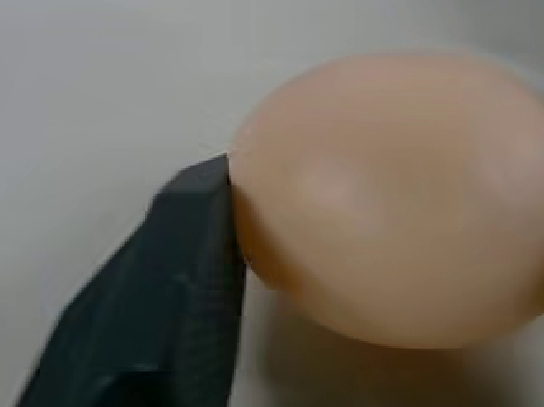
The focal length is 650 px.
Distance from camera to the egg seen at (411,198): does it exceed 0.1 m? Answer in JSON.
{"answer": false}

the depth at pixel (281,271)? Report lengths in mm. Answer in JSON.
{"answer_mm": 87}

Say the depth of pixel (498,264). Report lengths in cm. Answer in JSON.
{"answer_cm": 7.7}

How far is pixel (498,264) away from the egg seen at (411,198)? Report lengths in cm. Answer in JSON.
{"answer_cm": 1.3}

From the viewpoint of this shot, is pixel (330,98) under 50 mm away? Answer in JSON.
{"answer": false}

